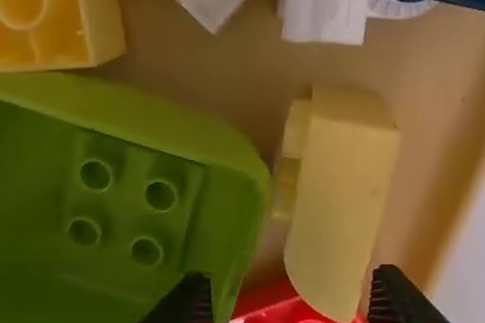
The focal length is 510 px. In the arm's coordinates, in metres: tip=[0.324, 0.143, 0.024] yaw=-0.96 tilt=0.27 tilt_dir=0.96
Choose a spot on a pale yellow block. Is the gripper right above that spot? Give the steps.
Pale yellow block: at (343, 185)
Where the gripper would land: (300, 248)
Offset right in the image ≈ 0.010 m
Offset up in the image ≈ 0.015 m
Image right, in the arm's axes = (cos(yaw), sin(yaw)) = (cos(-0.96), sin(-0.96)) = (0.574, -0.819)
Image up, in the arm's axes = (-sin(yaw), cos(yaw)) = (0.819, 0.574)
Move = offset right × image right + offset up × image up = 0.010 × (0.574, -0.819) + 0.015 × (0.819, 0.574) = (0.018, 0.000) m
Target = tip + move = (0.324, 0.143) + (0.018, 0.000) = (0.342, 0.143) m
Distance to move = √(0.018² + 0.000²) = 0.018 m
Lined up (within 0.02 m)? 0.018 < 0.02, so yes
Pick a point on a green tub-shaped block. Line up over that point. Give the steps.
Green tub-shaped block: at (59, 225)
Where the gripper would land: (300, 248)
Offset right in the image ≈ -0.062 m
Offset up in the image ≈ -0.002 m
Image right, in the arm's axes = (cos(yaw), sin(yaw)) = (cos(-0.96), sin(-0.96)) = (0.574, -0.819)
Image up, in the arm's axes = (-sin(yaw), cos(yaw)) = (0.819, 0.574)
Move = offset right × image right + offset up × image up = -0.062 × (0.574, -0.819) + (-0.002) × (0.819, 0.574) = (-0.037, 0.050) m
Target = tip + move = (0.324, 0.143) + (-0.037, 0.050) = (0.287, 0.193) m
Distance to move = √((-0.037)² + 0.050²) = 0.062 m
Lined up already (within 0.02 m)? 0.062 ≥ 0.02, so no
